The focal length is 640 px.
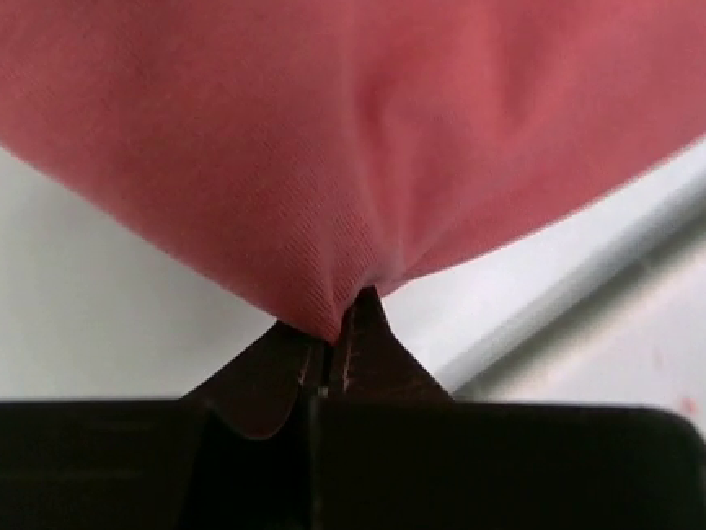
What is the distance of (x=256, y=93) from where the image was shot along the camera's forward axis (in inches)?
5.54

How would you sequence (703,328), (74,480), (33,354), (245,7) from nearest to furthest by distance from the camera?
(74,480) < (245,7) < (33,354) < (703,328)

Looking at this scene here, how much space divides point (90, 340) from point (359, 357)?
0.110m

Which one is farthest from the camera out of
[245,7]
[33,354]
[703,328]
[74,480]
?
[703,328]

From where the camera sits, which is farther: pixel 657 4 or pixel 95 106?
pixel 657 4

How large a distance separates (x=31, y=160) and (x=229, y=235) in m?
0.047

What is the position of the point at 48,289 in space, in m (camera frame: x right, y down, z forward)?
(-0.077, 0.006, 0.164)

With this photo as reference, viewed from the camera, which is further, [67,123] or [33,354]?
[33,354]

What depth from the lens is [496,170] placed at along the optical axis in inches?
6.55

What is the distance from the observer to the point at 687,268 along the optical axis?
26.9 cm

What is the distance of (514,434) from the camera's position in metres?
0.034

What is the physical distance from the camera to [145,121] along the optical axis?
14.1 cm

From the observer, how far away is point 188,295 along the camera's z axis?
181 millimetres

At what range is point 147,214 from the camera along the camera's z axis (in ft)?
0.491

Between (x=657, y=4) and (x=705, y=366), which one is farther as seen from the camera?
(x=705, y=366)

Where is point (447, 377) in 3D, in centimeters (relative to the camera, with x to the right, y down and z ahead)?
(3.7, 4.3, 24.9)

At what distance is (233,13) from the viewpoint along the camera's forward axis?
0.136m

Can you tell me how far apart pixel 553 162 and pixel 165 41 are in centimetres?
10.8

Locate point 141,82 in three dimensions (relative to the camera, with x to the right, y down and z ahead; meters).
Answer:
(-0.046, -0.040, 0.137)

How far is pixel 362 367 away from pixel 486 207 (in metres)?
0.090

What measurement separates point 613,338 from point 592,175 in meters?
0.108

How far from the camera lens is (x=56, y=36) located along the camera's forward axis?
129 mm

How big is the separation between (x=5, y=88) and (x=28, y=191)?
0.026 meters
